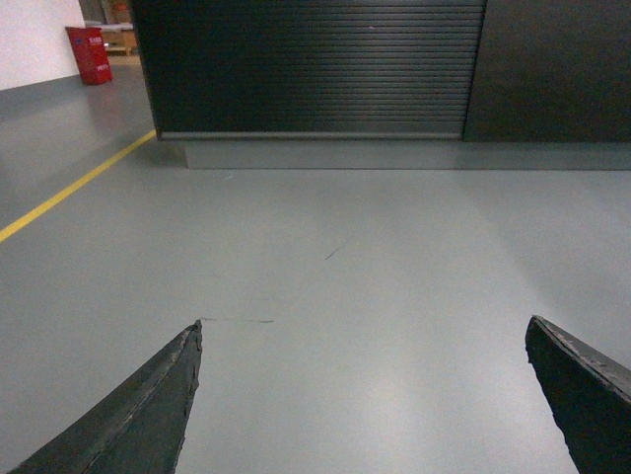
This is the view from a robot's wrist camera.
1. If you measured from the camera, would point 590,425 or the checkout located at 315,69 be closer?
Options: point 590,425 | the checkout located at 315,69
point 590,425
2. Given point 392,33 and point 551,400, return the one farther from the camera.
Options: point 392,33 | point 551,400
point 392,33
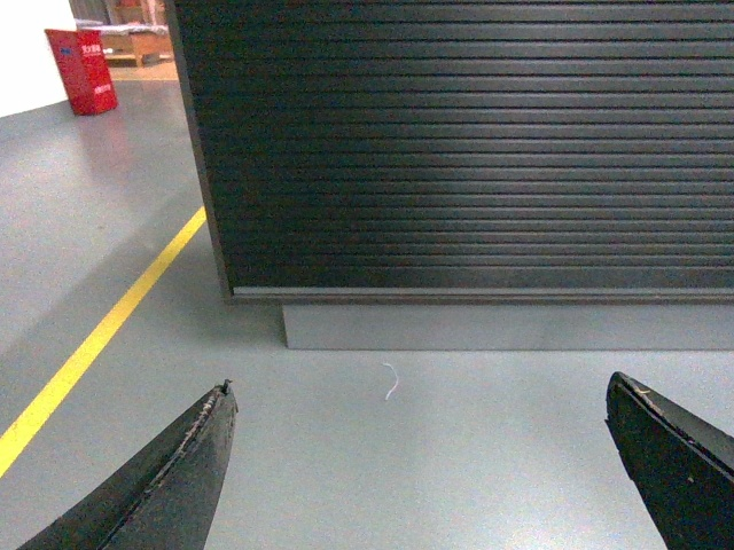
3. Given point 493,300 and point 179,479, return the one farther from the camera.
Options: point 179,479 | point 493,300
point 493,300
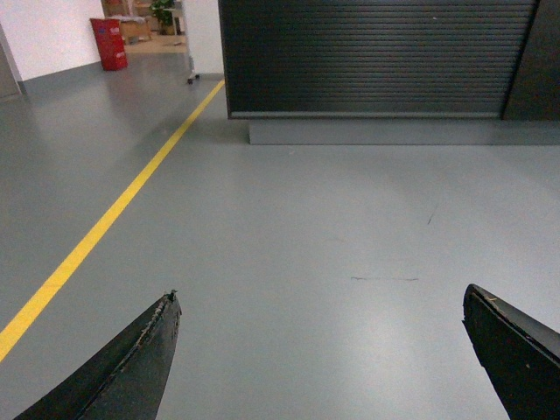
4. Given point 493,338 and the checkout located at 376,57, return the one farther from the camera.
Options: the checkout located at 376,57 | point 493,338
the checkout located at 376,57
